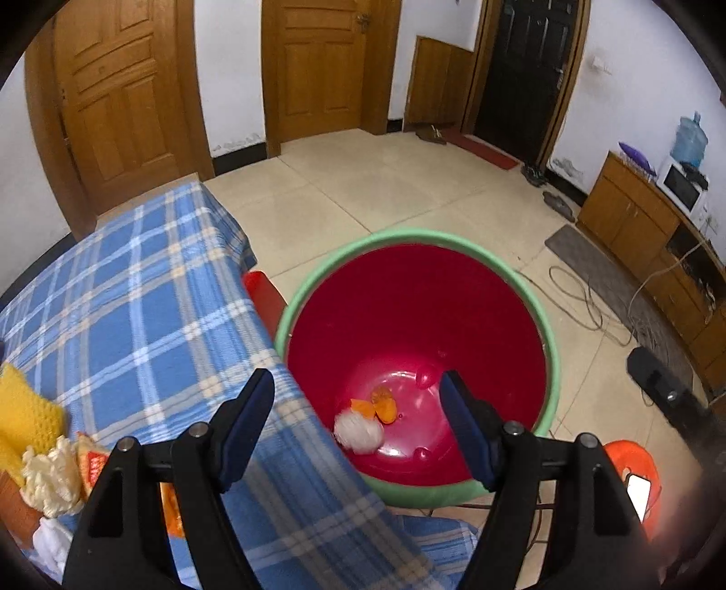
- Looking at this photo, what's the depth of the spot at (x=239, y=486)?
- Its depth is about 115 millimeters.
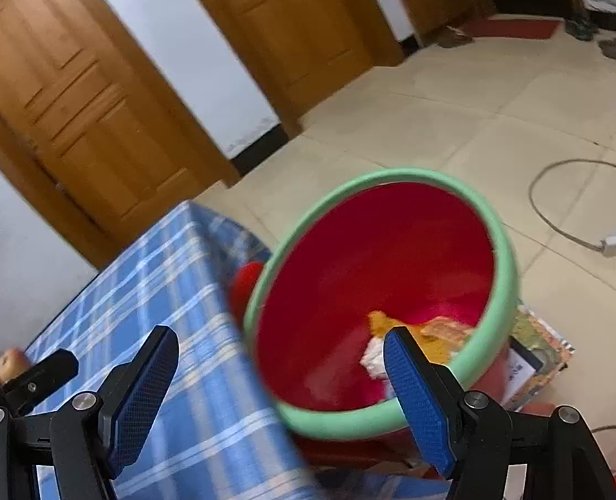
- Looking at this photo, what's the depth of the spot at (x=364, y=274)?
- Its depth is about 403 millimeters.
